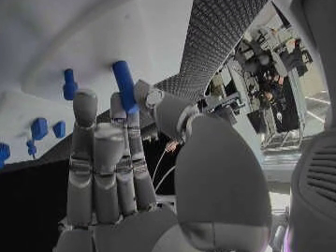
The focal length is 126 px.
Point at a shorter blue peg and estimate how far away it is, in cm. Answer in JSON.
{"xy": [69, 82], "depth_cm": 8.2}
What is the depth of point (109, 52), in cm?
9.8
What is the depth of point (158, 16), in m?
0.089
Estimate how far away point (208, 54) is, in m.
0.200
